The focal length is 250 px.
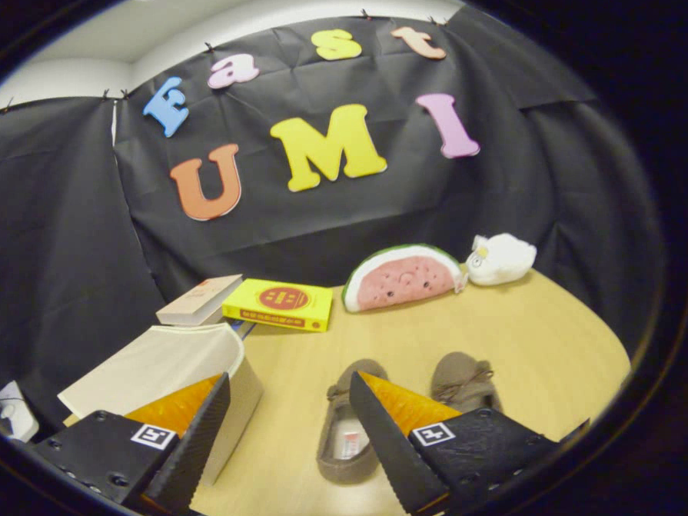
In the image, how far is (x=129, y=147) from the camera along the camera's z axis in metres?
0.762

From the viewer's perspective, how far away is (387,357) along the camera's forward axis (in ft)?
1.315

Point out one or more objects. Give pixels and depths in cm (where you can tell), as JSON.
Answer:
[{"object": "yellow book", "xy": [281, 304], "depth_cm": 56.1}, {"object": "box", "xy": [181, 367]}, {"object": "watermelon plush", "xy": [404, 278], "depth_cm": 55.7}, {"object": "pale book", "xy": [199, 299], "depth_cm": 57.3}, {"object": "wooden table", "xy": [536, 344]}, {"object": "white plush", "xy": [500, 258], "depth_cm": 51.4}]

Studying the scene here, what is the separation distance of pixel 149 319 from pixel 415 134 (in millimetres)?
1431

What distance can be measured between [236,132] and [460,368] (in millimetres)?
1071

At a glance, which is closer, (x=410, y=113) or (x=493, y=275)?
(x=493, y=275)

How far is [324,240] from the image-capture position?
2.865 ft

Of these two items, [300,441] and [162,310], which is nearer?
[300,441]

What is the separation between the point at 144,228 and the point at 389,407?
123.8 centimetres

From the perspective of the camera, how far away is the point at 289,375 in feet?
1.267

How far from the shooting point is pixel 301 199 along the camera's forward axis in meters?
0.851

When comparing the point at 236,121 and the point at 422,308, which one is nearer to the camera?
the point at 422,308

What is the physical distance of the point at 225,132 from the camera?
799 millimetres

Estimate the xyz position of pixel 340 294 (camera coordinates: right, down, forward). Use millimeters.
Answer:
(-9, 118, 692)

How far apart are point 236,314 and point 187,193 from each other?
0.711 metres

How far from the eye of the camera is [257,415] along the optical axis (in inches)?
11.33

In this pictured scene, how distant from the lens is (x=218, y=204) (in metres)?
0.872

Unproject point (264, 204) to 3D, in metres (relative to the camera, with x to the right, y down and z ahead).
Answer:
(-0.286, -0.228, 0.864)
